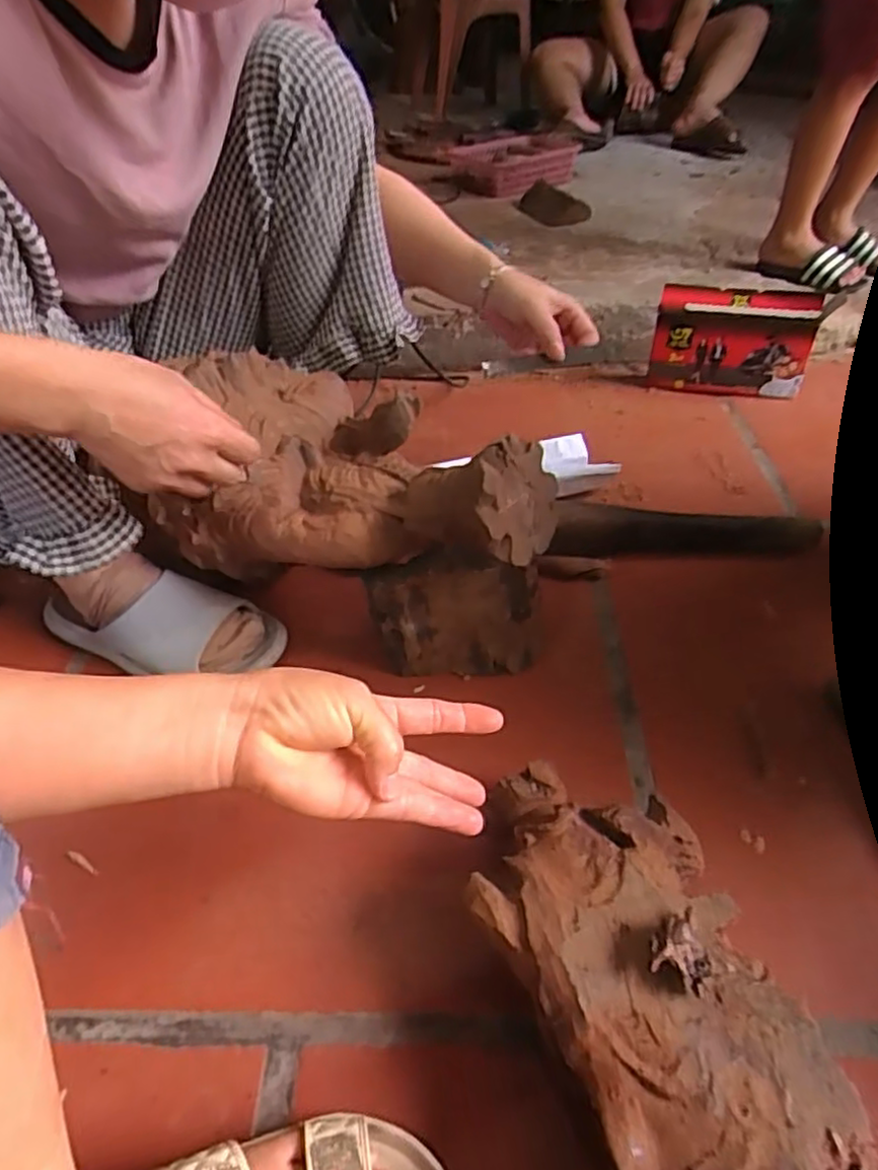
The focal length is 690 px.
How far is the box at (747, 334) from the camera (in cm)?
98.8
